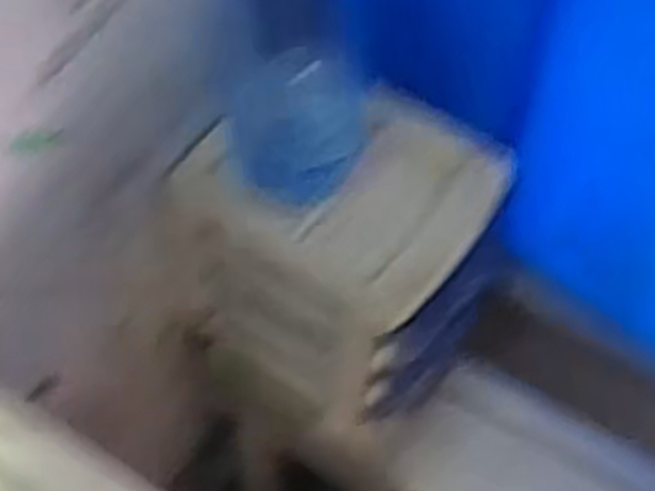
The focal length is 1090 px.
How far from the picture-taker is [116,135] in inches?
23.21

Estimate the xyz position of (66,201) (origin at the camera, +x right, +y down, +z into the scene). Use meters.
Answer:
(-0.138, -0.023, 0.581)

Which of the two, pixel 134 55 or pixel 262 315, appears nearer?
pixel 134 55

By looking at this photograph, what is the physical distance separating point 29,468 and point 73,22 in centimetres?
19.8

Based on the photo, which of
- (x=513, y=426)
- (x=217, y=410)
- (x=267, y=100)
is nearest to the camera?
(x=267, y=100)

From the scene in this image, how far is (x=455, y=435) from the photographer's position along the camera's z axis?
762 mm

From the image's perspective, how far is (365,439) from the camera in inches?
28.61

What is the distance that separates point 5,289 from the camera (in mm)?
570

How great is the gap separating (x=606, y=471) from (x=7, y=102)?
48.2 centimetres

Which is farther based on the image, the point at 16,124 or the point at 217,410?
the point at 217,410

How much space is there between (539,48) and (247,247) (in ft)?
0.724

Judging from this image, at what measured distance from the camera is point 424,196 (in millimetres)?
663

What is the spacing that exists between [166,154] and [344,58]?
0.118 meters

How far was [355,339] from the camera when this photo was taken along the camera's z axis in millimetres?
642

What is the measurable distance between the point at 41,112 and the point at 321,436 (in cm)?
33.3

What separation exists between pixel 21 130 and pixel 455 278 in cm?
26.1

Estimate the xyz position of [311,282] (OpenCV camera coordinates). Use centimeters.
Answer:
(-0.9, 2.2, 64.0)

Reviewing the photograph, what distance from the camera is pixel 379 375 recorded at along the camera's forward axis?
65.7 cm

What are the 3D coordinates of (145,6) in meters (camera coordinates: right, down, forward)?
(-0.090, -0.118, 0.549)

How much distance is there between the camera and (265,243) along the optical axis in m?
0.642

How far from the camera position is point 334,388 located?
712mm

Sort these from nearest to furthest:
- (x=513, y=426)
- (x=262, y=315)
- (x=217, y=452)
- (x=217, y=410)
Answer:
(x=262, y=315) < (x=513, y=426) < (x=217, y=410) < (x=217, y=452)

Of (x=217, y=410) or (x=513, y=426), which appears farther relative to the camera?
(x=217, y=410)
